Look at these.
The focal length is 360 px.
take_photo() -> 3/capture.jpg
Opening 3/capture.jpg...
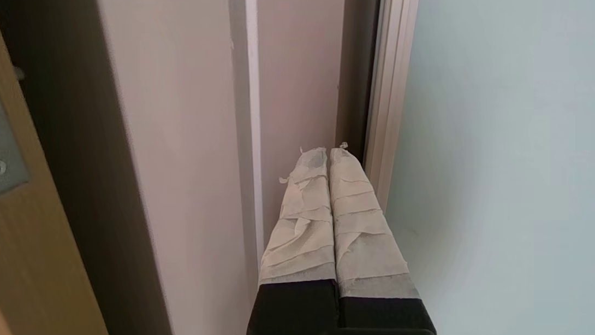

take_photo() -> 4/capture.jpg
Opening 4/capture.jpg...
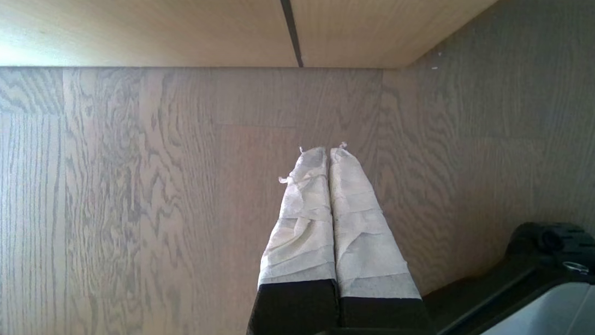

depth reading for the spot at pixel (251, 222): 58.9 centimeters
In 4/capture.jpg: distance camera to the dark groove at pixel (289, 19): 31.9 centimeters
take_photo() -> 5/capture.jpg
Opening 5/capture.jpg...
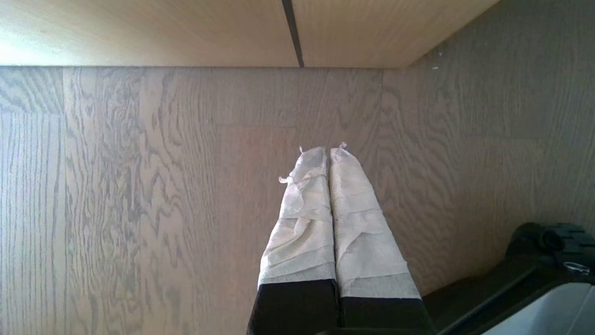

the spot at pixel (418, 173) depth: 57.1 centimeters
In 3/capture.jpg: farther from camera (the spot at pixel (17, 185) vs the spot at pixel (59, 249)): the spot at pixel (59, 249)
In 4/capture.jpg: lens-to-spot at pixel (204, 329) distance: 61.1 centimeters
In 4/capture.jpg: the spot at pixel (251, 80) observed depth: 56.6 centimeters
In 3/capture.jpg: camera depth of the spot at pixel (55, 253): 20.4 centimeters
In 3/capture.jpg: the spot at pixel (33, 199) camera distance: 18.5 centimeters
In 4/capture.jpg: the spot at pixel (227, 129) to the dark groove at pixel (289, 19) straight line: 28.7 centimeters
